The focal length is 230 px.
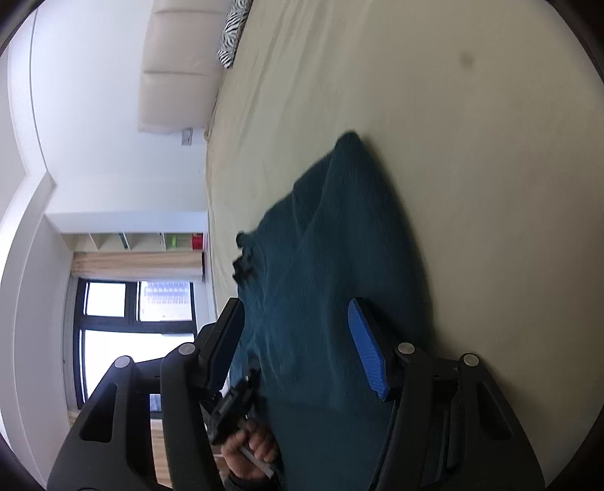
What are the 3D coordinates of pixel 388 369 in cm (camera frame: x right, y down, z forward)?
(2.9, 4.0, 6.7)

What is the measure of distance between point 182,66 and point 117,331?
89.34 inches

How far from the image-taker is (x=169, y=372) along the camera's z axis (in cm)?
5.8

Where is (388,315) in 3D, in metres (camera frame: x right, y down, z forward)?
(0.038, 0.029, 0.096)

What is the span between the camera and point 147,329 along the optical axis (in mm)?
1806

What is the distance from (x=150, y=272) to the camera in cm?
189.0

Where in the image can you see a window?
[136, 313]

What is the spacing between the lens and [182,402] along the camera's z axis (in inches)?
1.89

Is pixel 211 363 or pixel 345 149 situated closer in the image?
pixel 211 363

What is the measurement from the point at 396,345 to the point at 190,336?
233.9 cm

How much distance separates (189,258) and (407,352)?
7.546ft

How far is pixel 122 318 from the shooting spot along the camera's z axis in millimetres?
1721

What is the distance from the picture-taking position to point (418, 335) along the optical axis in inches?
3.23

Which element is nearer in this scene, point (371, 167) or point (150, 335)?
point (371, 167)

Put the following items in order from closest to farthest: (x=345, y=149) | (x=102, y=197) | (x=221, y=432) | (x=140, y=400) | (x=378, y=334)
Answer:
(x=140, y=400), (x=378, y=334), (x=345, y=149), (x=221, y=432), (x=102, y=197)

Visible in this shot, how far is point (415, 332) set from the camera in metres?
0.083

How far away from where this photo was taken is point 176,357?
66mm

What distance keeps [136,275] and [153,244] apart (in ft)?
1.186

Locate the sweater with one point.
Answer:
(328, 241)
